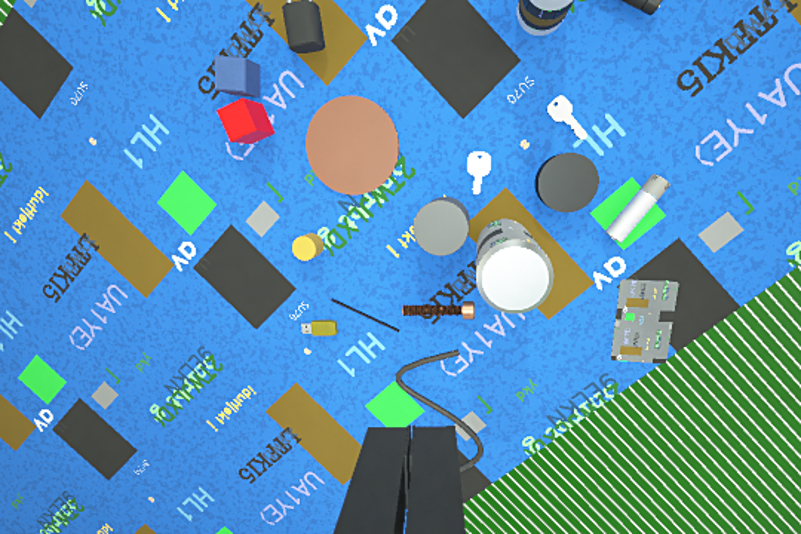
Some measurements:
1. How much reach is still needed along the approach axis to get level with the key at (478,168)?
271 millimetres
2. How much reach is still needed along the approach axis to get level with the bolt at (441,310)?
282 millimetres
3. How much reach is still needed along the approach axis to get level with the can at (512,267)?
147 millimetres
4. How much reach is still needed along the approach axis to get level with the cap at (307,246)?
278 millimetres
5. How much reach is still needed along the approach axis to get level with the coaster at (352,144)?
280 millimetres
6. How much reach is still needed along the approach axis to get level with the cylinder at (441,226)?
230 millimetres
